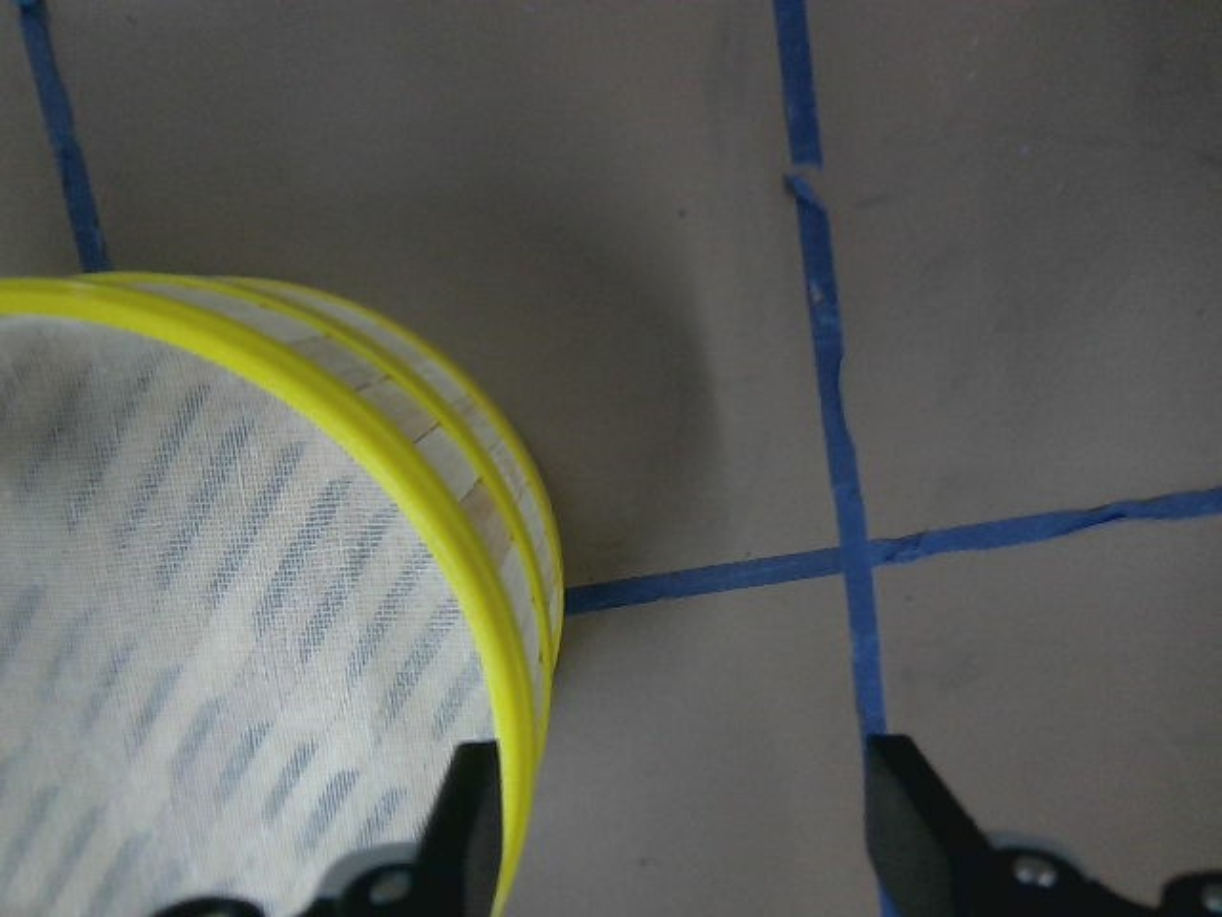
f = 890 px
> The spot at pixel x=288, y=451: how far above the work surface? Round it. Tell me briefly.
It's 4 in up.
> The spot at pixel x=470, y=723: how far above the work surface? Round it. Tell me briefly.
Its height is 4 in.
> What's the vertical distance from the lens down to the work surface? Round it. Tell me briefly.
It's 12 in up.
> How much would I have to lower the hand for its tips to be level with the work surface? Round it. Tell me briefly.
I'd estimate 6 in.
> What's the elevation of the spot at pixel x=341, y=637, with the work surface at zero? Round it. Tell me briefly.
It's 3 in up.
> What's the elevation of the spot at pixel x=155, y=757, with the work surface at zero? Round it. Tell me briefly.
Its height is 3 in.
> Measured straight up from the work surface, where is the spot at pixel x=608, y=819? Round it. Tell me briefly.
Its height is 0 in.
